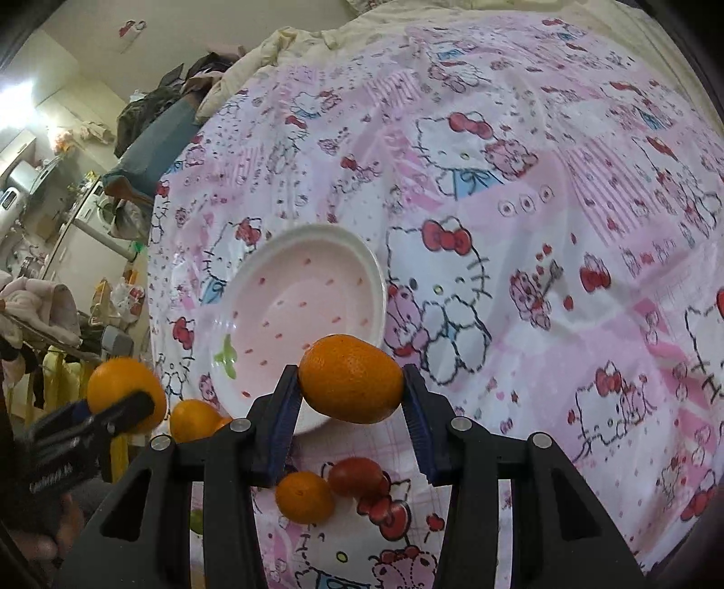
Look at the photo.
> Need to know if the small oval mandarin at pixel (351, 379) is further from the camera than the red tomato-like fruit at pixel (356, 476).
no
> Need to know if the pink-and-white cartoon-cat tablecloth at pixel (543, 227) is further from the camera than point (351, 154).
no
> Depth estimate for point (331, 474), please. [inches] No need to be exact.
About 7 inches.
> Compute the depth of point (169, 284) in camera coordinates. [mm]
Somewhere near 361 millimeters.
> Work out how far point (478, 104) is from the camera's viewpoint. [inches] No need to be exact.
About 10 inches.
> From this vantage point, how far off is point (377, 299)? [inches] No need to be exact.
It's 8 inches away.
